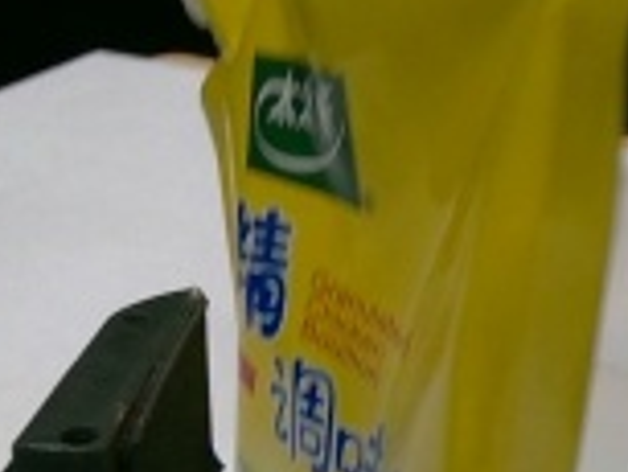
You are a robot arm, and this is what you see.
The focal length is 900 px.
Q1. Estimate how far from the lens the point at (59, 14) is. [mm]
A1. 1336 mm

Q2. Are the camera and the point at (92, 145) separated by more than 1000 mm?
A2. No

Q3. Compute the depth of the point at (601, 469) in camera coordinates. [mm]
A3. 272 mm

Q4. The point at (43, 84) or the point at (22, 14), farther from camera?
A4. The point at (22, 14)

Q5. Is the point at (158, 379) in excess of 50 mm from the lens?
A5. Yes

